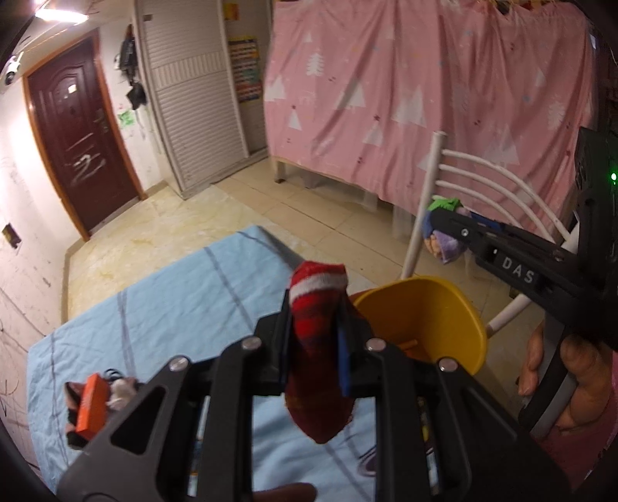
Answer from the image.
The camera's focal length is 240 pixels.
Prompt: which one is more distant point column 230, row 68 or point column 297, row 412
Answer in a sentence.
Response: Of point column 230, row 68 and point column 297, row 412, the camera is farther from point column 230, row 68.

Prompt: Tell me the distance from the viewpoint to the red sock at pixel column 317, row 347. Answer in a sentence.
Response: From the lens, the red sock at pixel column 317, row 347 is about 8.7cm away.

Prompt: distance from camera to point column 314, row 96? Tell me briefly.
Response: Measured from the camera, point column 314, row 96 is 127.5cm away.

